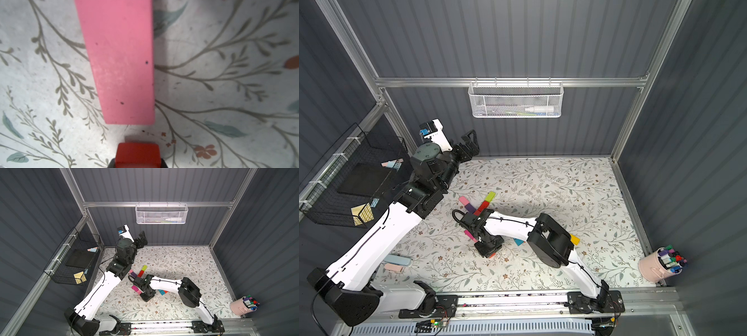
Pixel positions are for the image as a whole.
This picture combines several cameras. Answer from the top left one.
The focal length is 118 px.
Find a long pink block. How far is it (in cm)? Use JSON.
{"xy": [119, 58], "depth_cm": 5.0}
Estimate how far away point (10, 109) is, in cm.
9.4
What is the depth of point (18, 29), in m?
0.07
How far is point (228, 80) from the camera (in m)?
0.06
